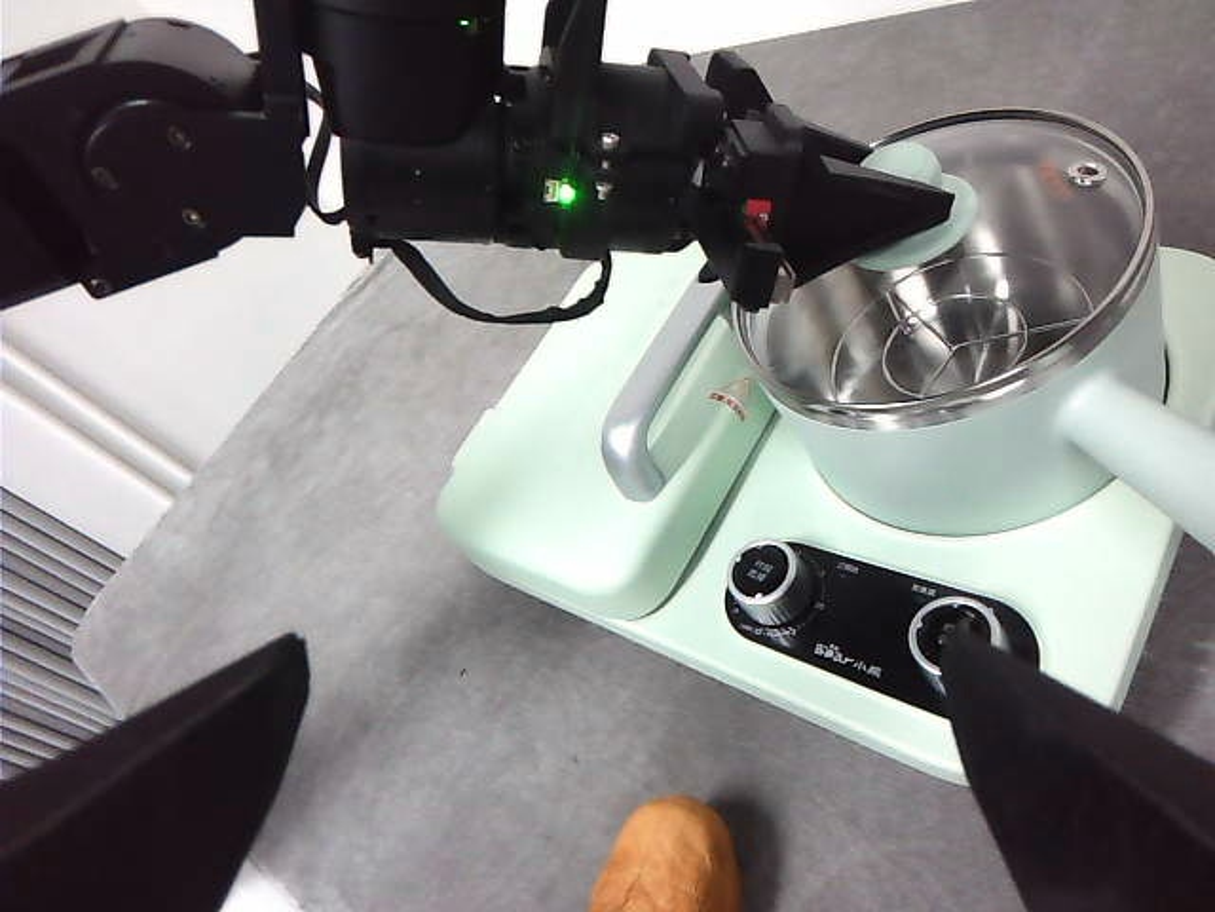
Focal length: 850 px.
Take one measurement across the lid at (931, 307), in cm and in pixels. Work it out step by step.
Physical size: about 14.6 cm
Edges: (830, 423), (1092, 125)
Apparent size = sqrt((1092 - 830)^2 + (423 - 125)^2) = 397 px
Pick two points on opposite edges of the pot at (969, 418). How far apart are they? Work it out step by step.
Physical size: about 16.8 cm
Edges: (973, 113), (973, 532)
Apparent size = 532 - 113 = 419 px
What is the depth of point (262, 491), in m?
0.78
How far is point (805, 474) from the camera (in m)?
0.41
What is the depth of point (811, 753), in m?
0.39
